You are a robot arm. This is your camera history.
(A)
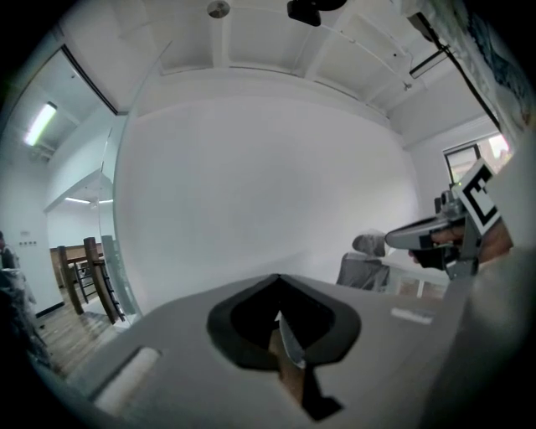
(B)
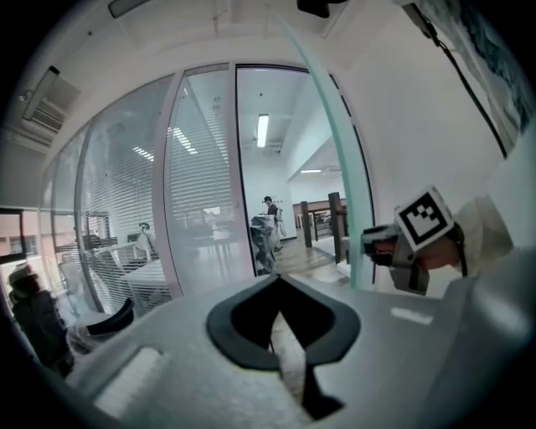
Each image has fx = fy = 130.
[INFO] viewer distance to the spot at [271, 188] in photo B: 403 cm
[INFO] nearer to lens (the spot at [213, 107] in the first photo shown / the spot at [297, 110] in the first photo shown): the spot at [213, 107] in the first photo shown
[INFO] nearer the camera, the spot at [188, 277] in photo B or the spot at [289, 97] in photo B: the spot at [188, 277] in photo B
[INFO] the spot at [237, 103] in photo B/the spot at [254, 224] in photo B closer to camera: the spot at [237, 103] in photo B
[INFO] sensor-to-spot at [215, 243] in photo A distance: 88 cm
